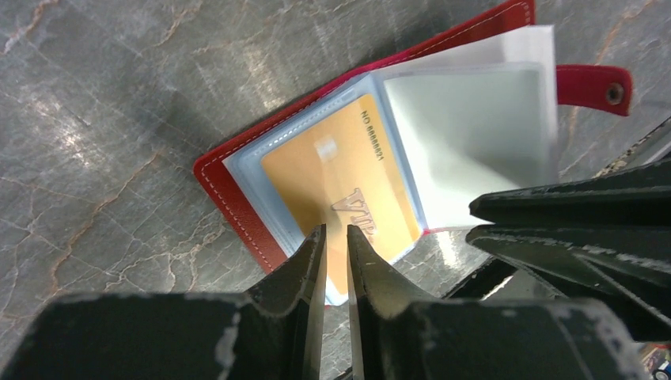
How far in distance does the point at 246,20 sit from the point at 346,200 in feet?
0.267

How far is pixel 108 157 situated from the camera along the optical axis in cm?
11.7

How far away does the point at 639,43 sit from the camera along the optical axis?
0.783 ft

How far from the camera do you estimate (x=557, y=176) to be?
0.145m

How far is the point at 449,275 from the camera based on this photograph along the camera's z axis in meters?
0.232

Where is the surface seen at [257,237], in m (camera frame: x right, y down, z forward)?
(-0.036, 0.020, 0.148)

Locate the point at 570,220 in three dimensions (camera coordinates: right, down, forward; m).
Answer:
(0.087, 0.011, 0.129)

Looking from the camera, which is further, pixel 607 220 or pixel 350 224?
pixel 350 224

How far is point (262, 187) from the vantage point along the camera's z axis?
0.438 feet

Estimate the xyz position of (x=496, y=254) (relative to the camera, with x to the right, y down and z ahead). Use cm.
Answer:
(6.4, 2.6, 14.1)

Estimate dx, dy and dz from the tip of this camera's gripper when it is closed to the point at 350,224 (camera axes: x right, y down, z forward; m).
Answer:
(0.007, -0.003, 0.010)

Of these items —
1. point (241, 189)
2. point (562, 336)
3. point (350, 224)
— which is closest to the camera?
point (562, 336)

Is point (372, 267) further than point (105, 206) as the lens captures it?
No

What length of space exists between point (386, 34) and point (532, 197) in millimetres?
91

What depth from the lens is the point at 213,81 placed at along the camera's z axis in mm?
124

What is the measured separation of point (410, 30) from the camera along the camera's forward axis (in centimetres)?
15.3

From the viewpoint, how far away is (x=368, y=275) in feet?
0.299

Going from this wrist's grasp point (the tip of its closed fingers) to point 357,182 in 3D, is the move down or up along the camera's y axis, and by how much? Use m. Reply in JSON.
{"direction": "up", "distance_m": 0.022}

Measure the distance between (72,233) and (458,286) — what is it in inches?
8.92

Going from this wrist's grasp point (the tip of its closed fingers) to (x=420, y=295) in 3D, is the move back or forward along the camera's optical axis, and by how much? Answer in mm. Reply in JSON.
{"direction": "back", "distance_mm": 72}

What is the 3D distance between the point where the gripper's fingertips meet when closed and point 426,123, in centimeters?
6.2

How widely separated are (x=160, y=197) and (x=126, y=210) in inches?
0.48

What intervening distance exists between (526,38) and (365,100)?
0.200ft

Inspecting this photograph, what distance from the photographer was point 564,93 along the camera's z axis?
147mm

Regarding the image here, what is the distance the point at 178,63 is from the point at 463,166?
0.408 feet

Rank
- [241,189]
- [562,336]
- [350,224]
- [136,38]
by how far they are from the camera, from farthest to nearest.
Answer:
[350,224] > [241,189] > [136,38] > [562,336]

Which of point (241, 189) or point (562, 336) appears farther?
point (241, 189)
